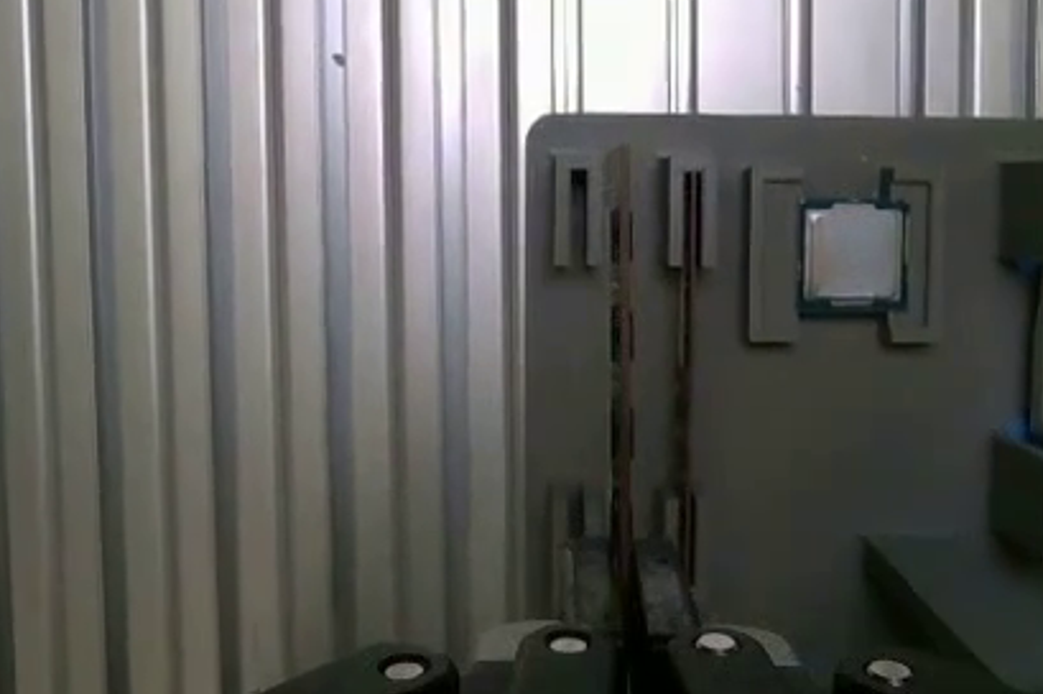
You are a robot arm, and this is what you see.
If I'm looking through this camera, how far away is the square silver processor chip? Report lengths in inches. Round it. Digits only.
13

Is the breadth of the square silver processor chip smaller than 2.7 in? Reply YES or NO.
YES

